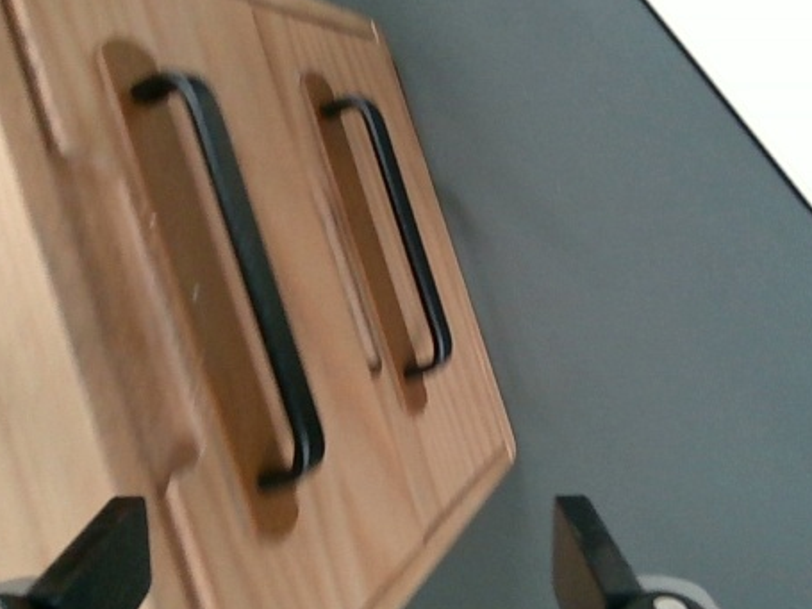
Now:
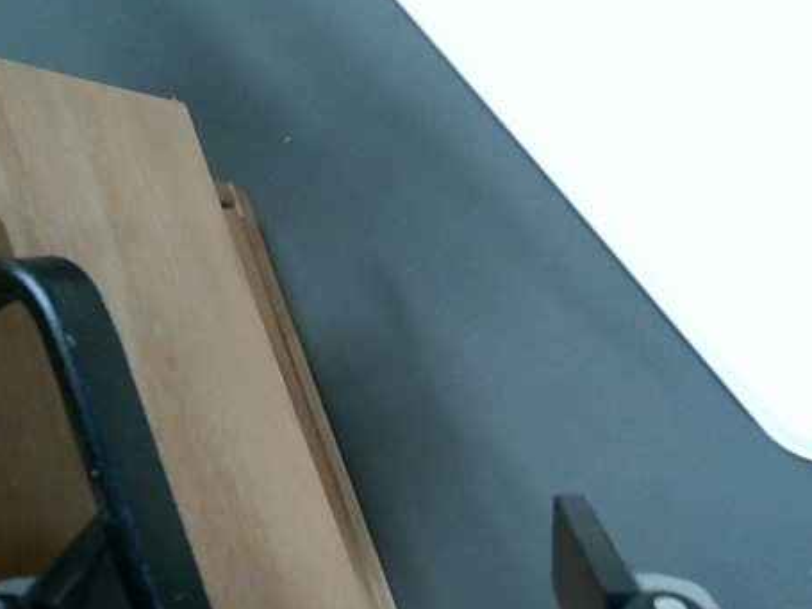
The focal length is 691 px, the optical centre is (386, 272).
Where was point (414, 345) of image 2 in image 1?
[526, 159]
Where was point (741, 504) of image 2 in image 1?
[793, 280]
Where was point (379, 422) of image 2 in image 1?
[490, 225]
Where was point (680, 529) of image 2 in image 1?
[741, 303]
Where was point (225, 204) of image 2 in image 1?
[369, 39]
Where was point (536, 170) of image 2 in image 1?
[643, 6]
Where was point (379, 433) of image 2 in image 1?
[489, 234]
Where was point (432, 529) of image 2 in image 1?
[530, 313]
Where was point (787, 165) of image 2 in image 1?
out of view
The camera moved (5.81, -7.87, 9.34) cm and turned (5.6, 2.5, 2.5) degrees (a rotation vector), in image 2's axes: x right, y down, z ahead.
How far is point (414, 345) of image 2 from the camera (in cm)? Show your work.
Match in image 1: (526, 159)
Lens distortion: small
With the camera's turn undone = (526, 159) rotated by (-5.6, -2.5, -2.5) degrees = (490, 223)
Parallax in y = 223 - 345 = -122 px
Pixels from centre = 223 - 272 = -49 px
Depth = (focal length * move down - pixels from centre * move ahead) / parallax = (691 * (-7.87) - (-49) * 9.34) / (-122) = (-5438.17 - (-457.66)) / (-122) = -4980.51 / (-122) = 40.8 cm
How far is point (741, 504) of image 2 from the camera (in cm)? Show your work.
Match in image 1: (793, 280)
Lens distortion: small
With the camera's turn undone = (793, 280) rotated by (-5.6, -2.5, -2.5) degrees = (757, 330)
Parallax in y = 330 - 504 = -174 px
Pixels from centre = 330 - 272 = 58 px
Depth = (focal length * move down - pixels from centre * move ahead) / parallax = (691 * (-7.87) - 58 * 9.34) / (-174) = (-5438.17 - 541.72) / (-174) = -5979.89 / (-174) = 34.4 cm
